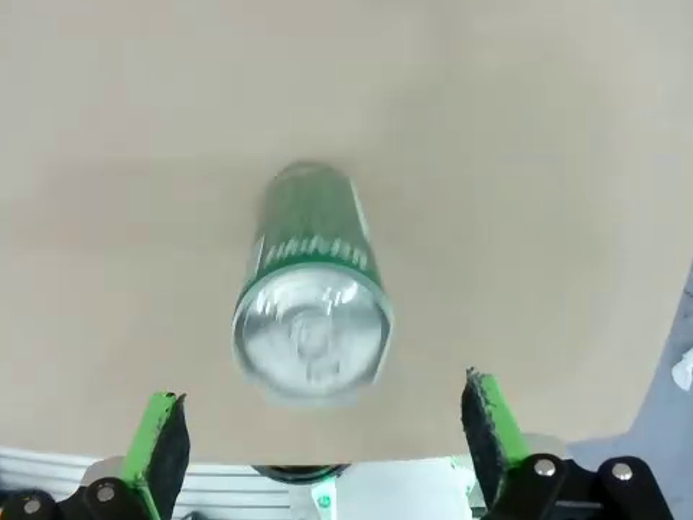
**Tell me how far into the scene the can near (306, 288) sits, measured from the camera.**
6.0in.

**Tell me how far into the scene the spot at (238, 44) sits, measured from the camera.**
9.5in.

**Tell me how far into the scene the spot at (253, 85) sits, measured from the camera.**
9.9in.

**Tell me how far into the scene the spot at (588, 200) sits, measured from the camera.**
11.5in.

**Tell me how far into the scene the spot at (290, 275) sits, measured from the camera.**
6.0in.

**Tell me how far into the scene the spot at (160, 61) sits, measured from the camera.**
9.5in.

